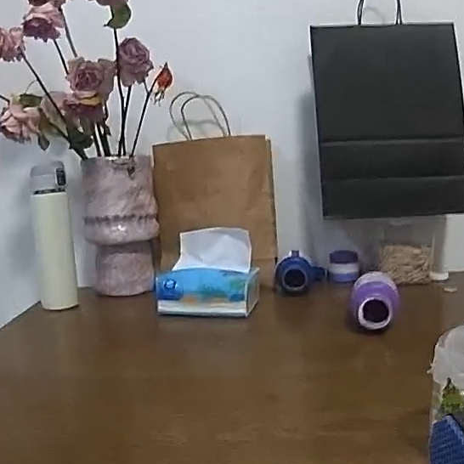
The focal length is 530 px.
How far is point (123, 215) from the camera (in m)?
0.854
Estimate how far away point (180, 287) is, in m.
0.742
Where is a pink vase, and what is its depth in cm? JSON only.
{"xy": [118, 185], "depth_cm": 84.5}
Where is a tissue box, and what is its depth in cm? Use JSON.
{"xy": [212, 292], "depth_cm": 73.0}
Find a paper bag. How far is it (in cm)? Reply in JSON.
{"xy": [208, 181], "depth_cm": 89.5}
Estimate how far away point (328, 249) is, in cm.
95.9
